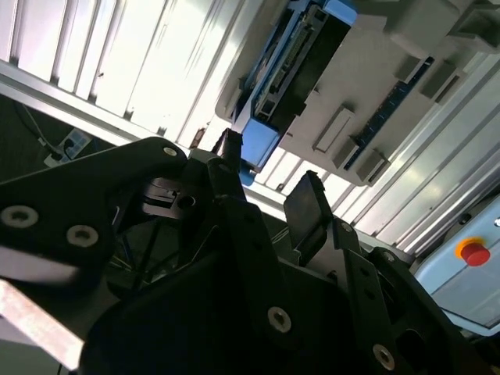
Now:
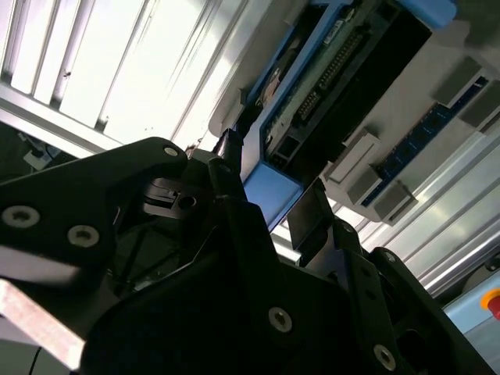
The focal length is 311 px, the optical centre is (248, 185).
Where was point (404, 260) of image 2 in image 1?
[389, 221]
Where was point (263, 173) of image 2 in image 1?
[253, 125]
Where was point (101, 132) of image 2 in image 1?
[129, 120]
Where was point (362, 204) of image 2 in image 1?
[344, 168]
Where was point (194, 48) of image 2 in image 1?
[201, 48]
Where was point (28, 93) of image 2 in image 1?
[71, 91]
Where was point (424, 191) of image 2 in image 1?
[399, 156]
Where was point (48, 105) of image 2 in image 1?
[86, 100]
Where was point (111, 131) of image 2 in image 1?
[136, 119]
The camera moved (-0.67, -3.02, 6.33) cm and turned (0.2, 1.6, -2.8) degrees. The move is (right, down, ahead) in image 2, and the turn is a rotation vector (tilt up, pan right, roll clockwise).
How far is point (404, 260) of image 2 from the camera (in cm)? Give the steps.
Match in image 1: (389, 221)
Lens distortion: small
With the camera's turn undone = (389, 221) rotated by (-0.2, -1.6, 2.8) degrees = (377, 228)
Shift in y = 228 - 260 = -32 px
Pixels from centre = 228 - 185 = 43 px
Depth = (focal length * move down - pixels from centre * move ahead) / shift = (311 * (-3.02) - 43 * 6.33) / (-32) = (-939.22 - 272.19) / (-32) = -1211.41 / (-32) = 37.9 cm
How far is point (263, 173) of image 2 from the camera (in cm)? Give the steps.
Match in image 1: (253, 125)
Lens distortion: small
With the camera's turn undone = (253, 125) rotated by (-0.2, -1.6, 2.8) degrees = (247, 126)
Shift in y = 126 - 173 = -47 px
Pixels from centre = 126 - 185 = -59 px
Depth = (focal length * move down - pixels from centre * move ahead) / shift = (311 * (-3.02) - (-59) * 6.33) / (-47) = (-939.22 - (-373.47)) / (-47) = -565.75 / (-47) = 12.0 cm
